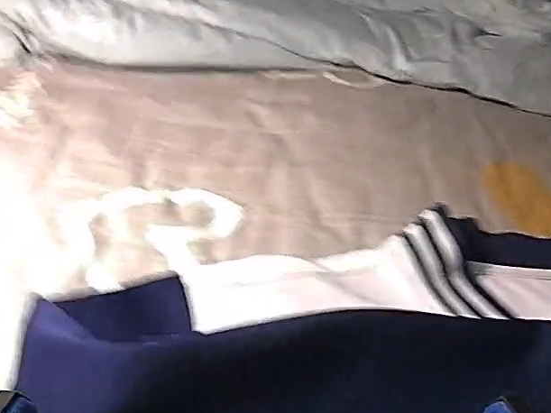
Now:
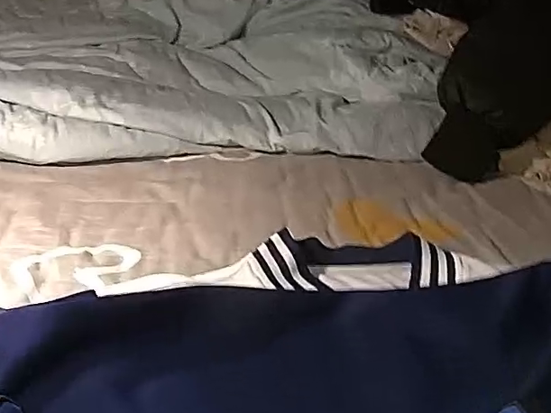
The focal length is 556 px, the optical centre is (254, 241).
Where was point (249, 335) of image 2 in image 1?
[416, 392]
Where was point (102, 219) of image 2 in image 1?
[187, 149]
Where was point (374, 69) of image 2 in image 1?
[517, 0]
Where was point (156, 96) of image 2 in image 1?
out of view
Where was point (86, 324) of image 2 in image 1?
[183, 382]
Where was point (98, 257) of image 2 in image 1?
[184, 210]
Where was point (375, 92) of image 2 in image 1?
[516, 27]
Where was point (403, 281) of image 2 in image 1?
out of view
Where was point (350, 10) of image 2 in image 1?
out of view
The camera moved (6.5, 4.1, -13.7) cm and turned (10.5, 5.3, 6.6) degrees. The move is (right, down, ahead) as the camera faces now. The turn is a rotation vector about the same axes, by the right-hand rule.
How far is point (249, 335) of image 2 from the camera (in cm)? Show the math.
Match in image 1: (416, 392)
Lens distortion: too large to triangulate
Depth ≈ 36.5 cm
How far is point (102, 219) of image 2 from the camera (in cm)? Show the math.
Match in image 1: (187, 149)
Lens distortion: small
With the camera's turn undone = (187, 149) rotated by (-10.5, -5.3, -6.6) degrees = (131, 262)
Shift in y = 262 − 219 = 43 px
Pixels from centre = 262 − 241 = 21 px
Depth = (focal length × move down − pixels from centre × move ahead) ÷ shift = (556 × 4.1 − 21 × (-13.7)) ÷ 43 = (2279.6 − (-287.7)) ÷ 43 = 2567.3 ÷ 43 = 59.7 cm
